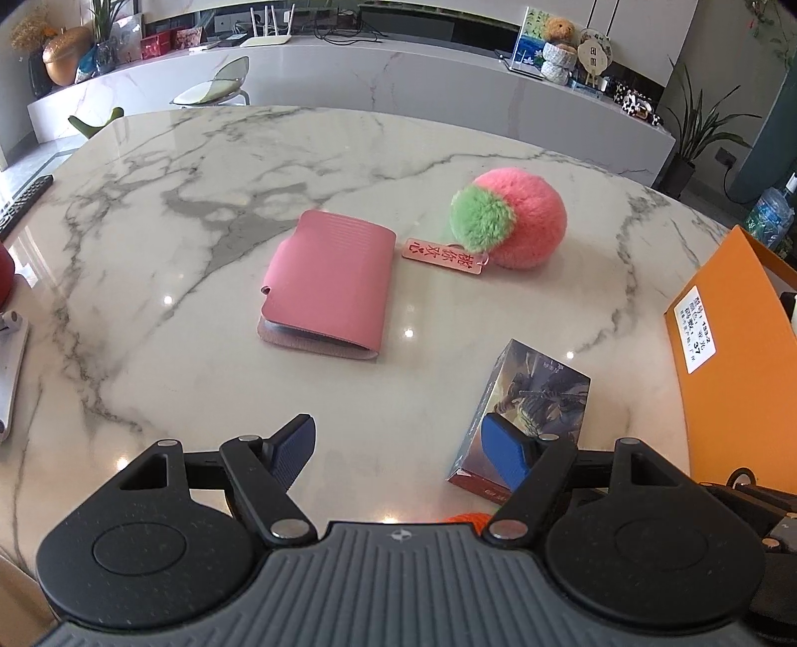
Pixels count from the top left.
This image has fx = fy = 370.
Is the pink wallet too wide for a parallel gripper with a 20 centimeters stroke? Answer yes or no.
no
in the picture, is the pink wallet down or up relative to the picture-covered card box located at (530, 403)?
up
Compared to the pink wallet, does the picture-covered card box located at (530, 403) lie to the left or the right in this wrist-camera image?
right
